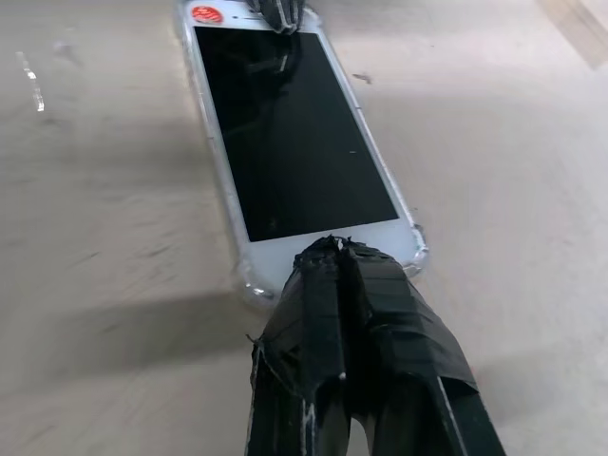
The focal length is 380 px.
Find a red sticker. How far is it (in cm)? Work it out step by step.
Location: (204, 14)
Edges: (191, 13), (222, 15)
Apparent span = sqrt((222 - 191)^2 + (15 - 13)^2) = 31 px
Physical span: about 1.1 cm
Distance from the camera = focal length * physical span / apparent span = 380 * 1.1 / 31 = 13.5 cm
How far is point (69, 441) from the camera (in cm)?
7.7
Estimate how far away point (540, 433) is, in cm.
10.7
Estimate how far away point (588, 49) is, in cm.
22.8
